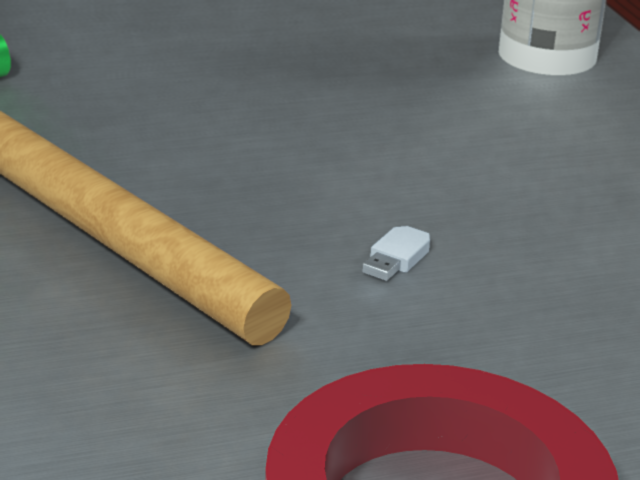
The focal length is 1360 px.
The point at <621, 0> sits 287.5 centimeters from the camera.
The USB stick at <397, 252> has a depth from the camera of 58.3 centimeters.
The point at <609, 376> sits 52.5 centimeters from the camera.
